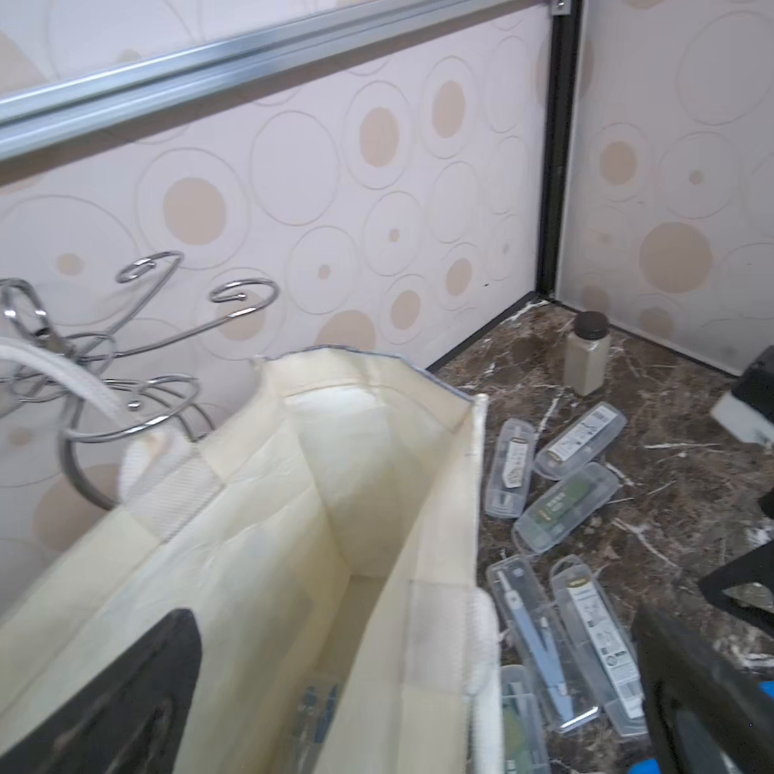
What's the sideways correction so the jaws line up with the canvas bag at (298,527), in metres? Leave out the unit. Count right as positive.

-0.09

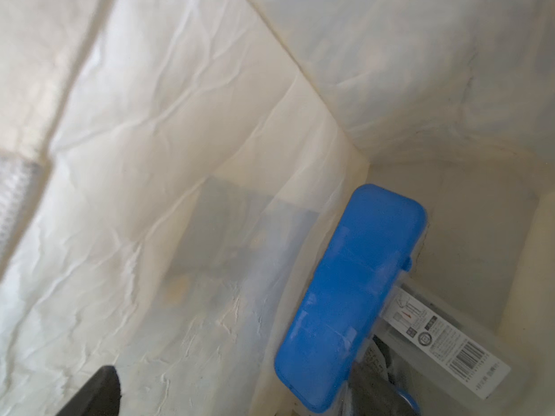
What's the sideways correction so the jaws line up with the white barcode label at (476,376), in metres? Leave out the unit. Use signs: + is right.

+0.16

